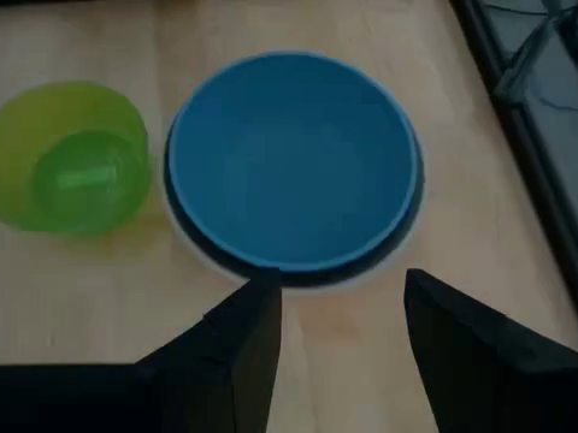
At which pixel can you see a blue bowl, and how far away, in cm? (293, 162), 27.6 cm
